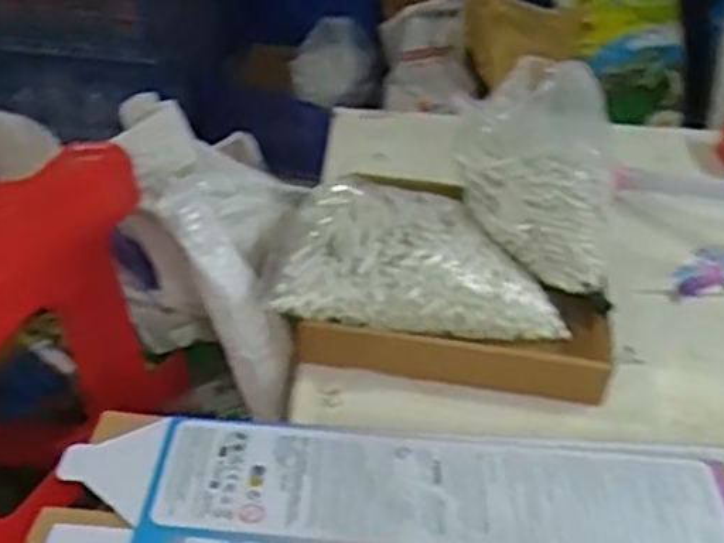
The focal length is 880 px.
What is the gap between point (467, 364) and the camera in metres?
0.991

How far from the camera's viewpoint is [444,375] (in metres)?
0.984

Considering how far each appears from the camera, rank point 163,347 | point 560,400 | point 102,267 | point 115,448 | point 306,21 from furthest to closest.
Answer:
point 306,21
point 163,347
point 102,267
point 560,400
point 115,448

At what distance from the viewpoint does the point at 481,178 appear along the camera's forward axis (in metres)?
1.076

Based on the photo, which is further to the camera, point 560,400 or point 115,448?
point 560,400

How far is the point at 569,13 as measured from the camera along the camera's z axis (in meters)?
2.726

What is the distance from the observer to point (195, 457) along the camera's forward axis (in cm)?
64.0

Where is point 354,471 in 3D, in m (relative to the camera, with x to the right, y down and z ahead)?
(-0.006, 0.144, 0.636)

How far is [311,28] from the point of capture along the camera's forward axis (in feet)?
9.165

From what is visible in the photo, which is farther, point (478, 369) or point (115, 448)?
point (478, 369)

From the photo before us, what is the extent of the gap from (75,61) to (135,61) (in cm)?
15.9

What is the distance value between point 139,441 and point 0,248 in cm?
52.0

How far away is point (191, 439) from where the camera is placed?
658 mm

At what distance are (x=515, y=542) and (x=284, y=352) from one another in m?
0.449

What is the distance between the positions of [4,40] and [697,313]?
6.323 feet

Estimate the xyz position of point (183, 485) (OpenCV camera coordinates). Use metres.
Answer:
(-0.125, 0.149, 0.613)

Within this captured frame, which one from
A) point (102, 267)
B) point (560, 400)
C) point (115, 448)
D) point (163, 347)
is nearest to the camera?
point (115, 448)

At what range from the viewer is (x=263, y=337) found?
98.9 centimetres

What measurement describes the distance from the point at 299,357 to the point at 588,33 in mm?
1959

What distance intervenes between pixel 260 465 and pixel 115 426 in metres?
0.117

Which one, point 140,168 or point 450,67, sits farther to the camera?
point 450,67

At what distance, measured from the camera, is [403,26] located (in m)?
2.757

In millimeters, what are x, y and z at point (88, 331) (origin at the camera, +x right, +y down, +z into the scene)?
(-371, 81, 1189)
